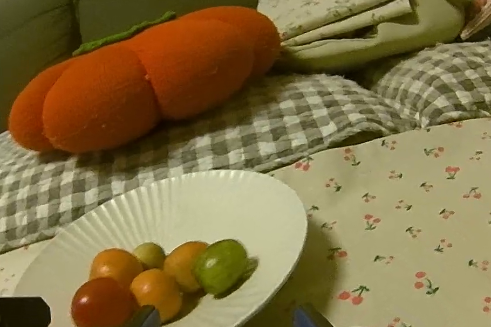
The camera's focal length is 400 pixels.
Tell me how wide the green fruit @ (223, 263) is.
~1.3in
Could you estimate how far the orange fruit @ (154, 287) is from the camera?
~9.1in
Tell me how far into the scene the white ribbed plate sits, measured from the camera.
~11.1in
